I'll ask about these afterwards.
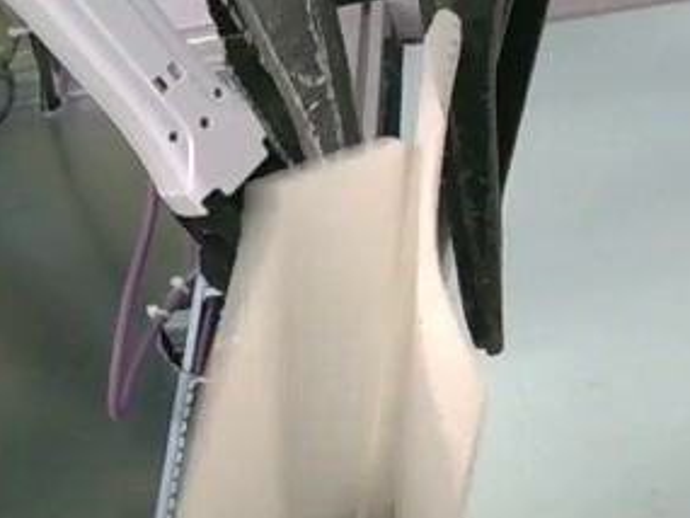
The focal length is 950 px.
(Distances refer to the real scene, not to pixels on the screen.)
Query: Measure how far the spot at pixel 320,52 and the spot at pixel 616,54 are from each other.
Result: 0.638 m.
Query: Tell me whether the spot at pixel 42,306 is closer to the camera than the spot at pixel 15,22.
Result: Yes.
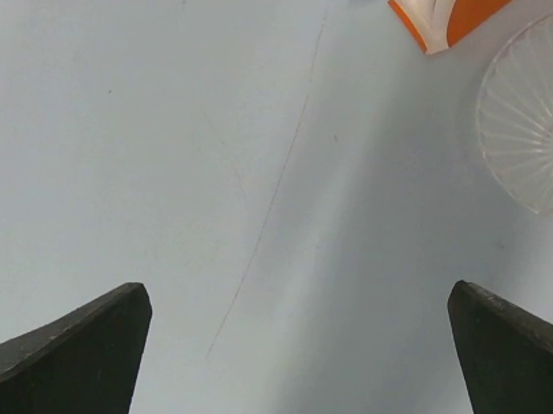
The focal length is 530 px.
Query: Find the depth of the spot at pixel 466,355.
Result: 0.133 m.
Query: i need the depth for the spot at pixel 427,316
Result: 0.304 m.
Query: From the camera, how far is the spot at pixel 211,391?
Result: 0.354 m.
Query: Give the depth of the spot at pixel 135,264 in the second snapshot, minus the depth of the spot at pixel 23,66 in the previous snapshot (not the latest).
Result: -0.511 m.
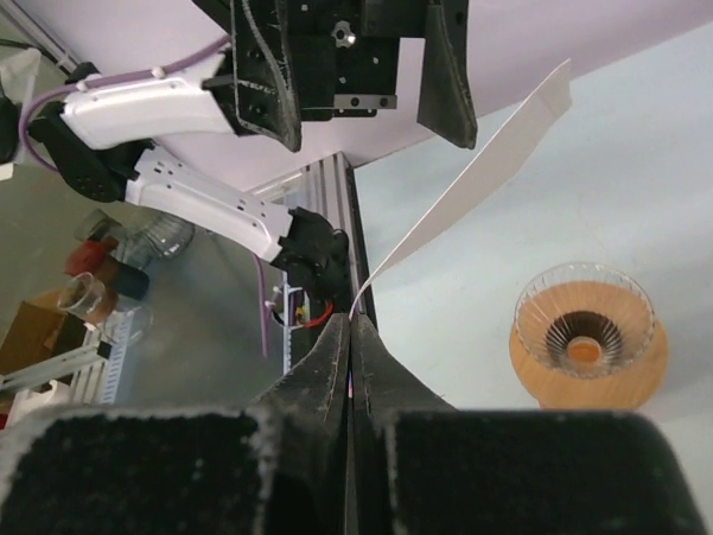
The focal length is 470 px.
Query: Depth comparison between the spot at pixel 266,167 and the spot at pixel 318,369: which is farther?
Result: The spot at pixel 266,167.
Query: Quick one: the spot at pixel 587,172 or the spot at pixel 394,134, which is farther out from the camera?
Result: The spot at pixel 394,134.
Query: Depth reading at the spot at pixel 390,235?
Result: 0.736 m.
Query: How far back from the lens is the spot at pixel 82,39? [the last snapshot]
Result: 0.686 m.
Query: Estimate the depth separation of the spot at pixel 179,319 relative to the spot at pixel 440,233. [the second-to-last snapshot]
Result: 0.063 m.
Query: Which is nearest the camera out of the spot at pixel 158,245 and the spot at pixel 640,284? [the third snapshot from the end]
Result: The spot at pixel 640,284.
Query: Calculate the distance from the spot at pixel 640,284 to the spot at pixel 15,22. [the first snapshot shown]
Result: 0.604 m.
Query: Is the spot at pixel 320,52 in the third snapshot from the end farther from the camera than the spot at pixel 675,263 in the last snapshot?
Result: No.
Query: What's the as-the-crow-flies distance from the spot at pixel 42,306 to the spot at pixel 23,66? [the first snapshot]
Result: 0.279 m.
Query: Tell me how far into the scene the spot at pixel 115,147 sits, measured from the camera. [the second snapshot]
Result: 0.401 m.
